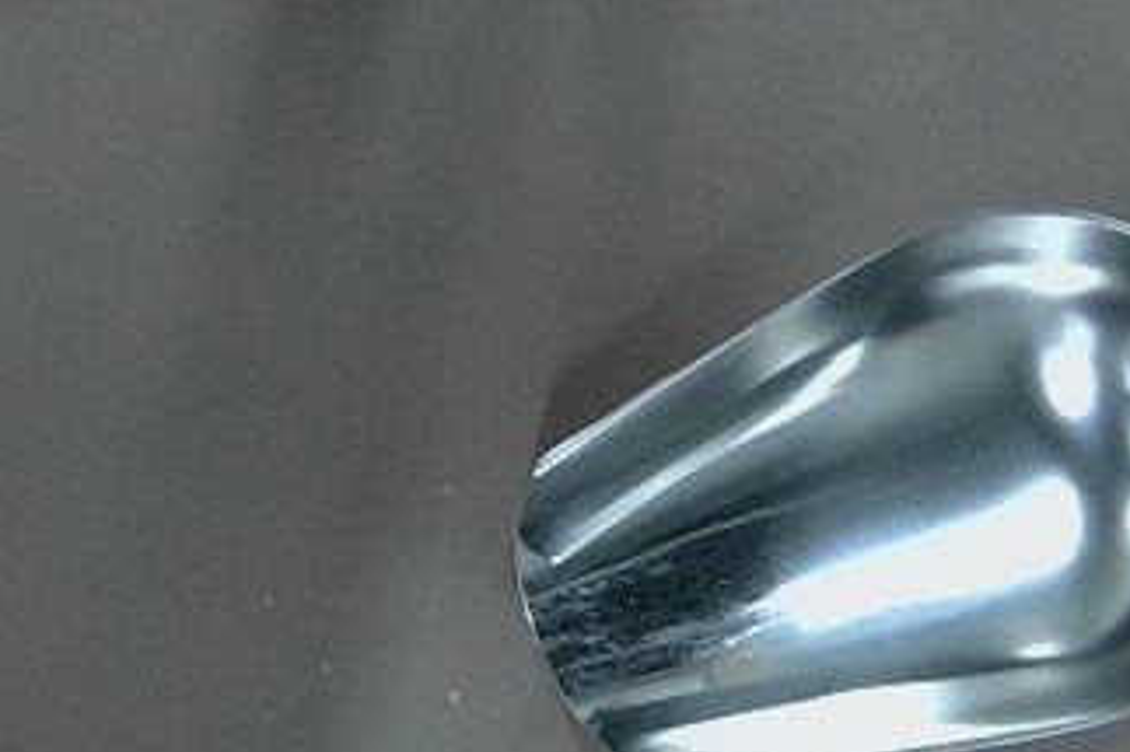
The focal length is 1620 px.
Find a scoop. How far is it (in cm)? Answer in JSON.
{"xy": [918, 494], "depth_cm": 31.9}
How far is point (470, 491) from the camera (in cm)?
33.7
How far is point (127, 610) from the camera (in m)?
0.336
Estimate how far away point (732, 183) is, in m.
0.341
